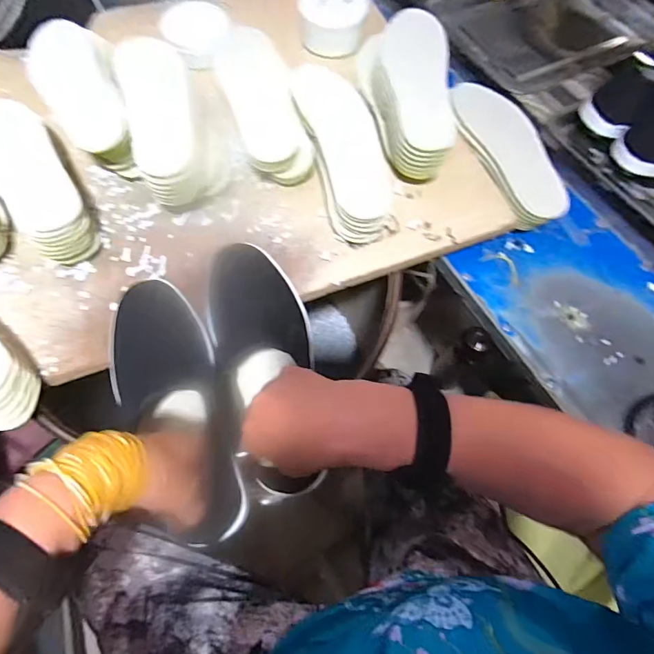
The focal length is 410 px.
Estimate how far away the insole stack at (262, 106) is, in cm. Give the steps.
Endpoints: (233, 26), (297, 183)
Actual size ≈ 23.4 cm
Size in pixels = sqrt((297 - 233)^2 + (183 - 26)^2) = 170 px
Depth = focal length * actual size / size in pixels = 410 * 23.4 / 170 = 56.4 cm
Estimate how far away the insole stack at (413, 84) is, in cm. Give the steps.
Endpoints: (402, 9), (420, 181)
Actual size ≈ 23.9 cm
Size in pixels = sqrt((420 - 402)^2 + (181 - 9)^2) = 173 px
Depth = focal length * actual size / size in pixels = 410 * 23.9 / 173 = 56.6 cm
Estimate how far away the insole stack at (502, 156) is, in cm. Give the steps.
Endpoints: (464, 82), (550, 221)
Actual size ≈ 23.5 cm
Size in pixels = sqrt((550 - 464)^2 + (221 - 82)^2) = 163 px
Depth = focal length * actual size / size in pixels = 410 * 23.5 / 163 = 59.1 cm
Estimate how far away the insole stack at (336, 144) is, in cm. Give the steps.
Endpoints: (314, 64), (368, 244)
Actual size ≈ 25.5 cm
Size in pixels = sqrt((368 - 314)^2 + (244 - 64)^2) = 188 px
Depth = focal length * actual size / size in pixels = 410 * 25.5 / 188 = 55.6 cm
